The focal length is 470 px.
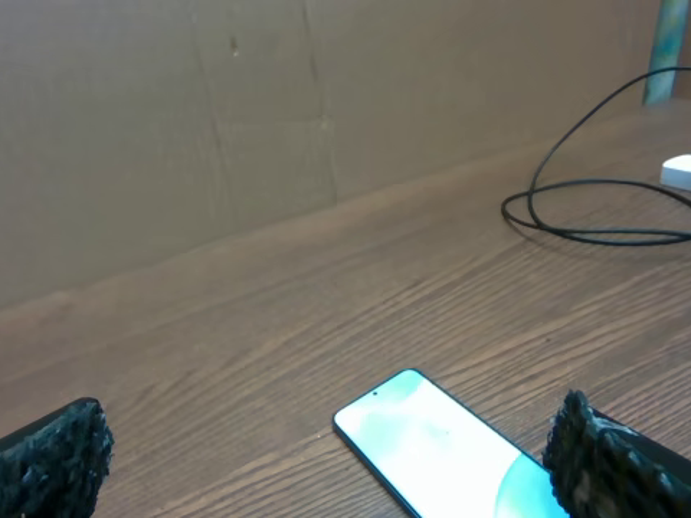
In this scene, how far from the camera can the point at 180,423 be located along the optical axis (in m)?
0.34

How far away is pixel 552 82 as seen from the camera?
0.78 metres

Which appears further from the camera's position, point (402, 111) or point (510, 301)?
point (402, 111)

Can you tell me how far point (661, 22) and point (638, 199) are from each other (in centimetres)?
52.3

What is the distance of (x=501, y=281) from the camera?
0.45 meters

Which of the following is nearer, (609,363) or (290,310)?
(609,363)

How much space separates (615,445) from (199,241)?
0.59 meters

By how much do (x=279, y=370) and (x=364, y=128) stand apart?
15.98 inches

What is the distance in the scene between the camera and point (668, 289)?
40.0cm

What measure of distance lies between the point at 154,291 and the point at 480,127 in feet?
1.79

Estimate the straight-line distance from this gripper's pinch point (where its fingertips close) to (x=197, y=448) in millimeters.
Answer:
260

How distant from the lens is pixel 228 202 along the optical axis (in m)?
0.61

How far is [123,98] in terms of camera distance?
1.696 ft

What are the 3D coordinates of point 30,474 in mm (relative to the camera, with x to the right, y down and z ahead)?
(-50, 34, 72)

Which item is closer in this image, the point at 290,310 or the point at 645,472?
the point at 645,472

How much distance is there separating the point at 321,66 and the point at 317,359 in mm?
400

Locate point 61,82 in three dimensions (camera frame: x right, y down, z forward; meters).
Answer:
(-0.301, -0.187, 0.486)

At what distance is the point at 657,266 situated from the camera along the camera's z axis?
1.410ft

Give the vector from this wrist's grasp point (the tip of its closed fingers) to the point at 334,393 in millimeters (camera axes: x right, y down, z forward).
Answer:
(-6, 65, 250)

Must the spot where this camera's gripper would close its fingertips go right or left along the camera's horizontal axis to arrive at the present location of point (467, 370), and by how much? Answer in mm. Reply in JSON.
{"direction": "right", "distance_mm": 92}

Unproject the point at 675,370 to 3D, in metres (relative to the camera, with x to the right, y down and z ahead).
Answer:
(0.227, 0.077, 0.322)

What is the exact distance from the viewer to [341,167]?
66.7cm

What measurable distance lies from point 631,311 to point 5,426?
51.0 centimetres

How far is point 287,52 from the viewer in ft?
1.91

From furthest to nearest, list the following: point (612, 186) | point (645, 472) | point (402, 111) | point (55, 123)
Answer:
point (402, 111)
point (612, 186)
point (55, 123)
point (645, 472)

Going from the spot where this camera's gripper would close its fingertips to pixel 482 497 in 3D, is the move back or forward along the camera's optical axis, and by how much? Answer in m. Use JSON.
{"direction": "forward", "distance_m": 0.157}

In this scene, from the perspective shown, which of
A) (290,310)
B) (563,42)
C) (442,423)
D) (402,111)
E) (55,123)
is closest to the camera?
(442,423)
